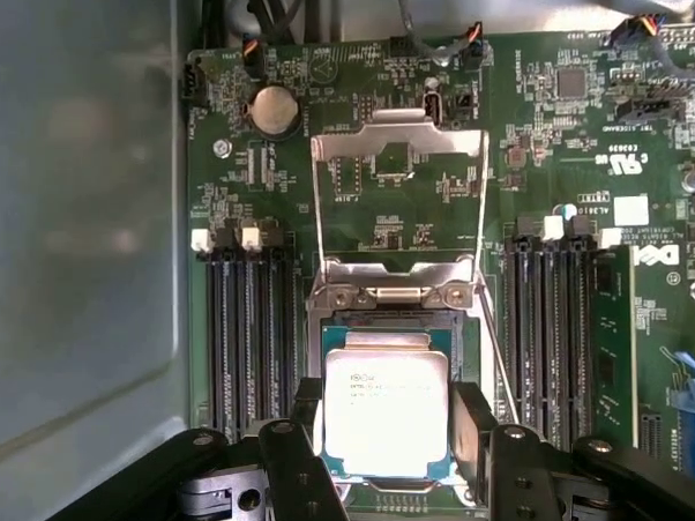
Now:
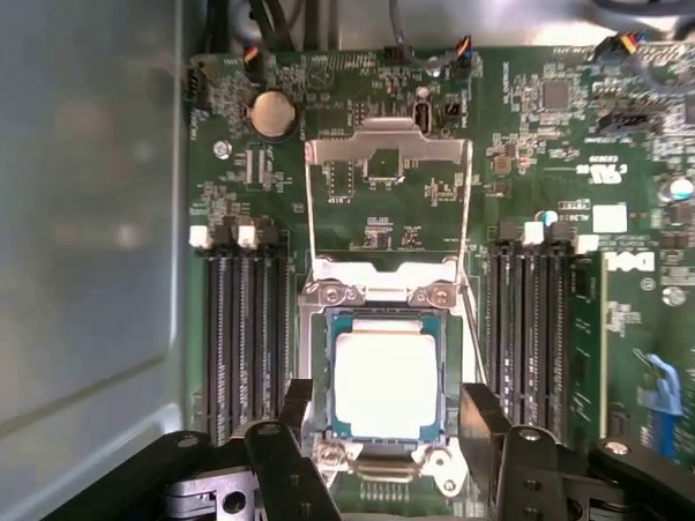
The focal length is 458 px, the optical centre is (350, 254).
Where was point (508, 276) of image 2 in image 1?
[526, 274]
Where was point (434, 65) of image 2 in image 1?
[443, 54]
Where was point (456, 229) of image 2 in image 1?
[471, 226]
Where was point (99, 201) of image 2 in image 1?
[93, 205]
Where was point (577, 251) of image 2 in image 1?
[600, 245]
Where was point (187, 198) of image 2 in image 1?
[187, 200]
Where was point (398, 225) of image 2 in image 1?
[409, 223]
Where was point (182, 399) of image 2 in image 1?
[187, 411]
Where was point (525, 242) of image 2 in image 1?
[545, 237]
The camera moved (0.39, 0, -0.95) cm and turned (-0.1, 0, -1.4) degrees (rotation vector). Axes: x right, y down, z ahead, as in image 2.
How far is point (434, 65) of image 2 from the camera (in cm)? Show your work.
Match in image 1: (443, 54)
Lens distortion: small
Without the rotation = (443, 54) rotated by (0.1, 0, 1.4) degrees = (448, 55)
Parallax in x = 448 - 434 = 14 px
Pixels from centre = 448 - 350 = 98 px
Depth = (focal length * move right - pixels from centre * move ahead) / parallax = (458 * 0.39 - 98 * (-0.95)) / 14 = (178.62 - (-93.1)) / 14 = 271.72 / 14 = 19.4 cm
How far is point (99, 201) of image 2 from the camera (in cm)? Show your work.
Match in image 1: (93, 205)
Lens distortion: small
Without the rotation = (93, 205) rotated by (0.1, 0, 1.4) degrees = (94, 198)
Parallax in x = 94 - 99 = -5 px, too small to triangulate
Depth by eye ~ 14.7 cm
